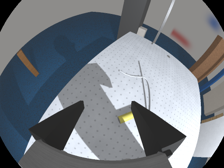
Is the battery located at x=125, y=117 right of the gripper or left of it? Right
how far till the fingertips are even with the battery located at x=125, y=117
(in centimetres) 1.7cm
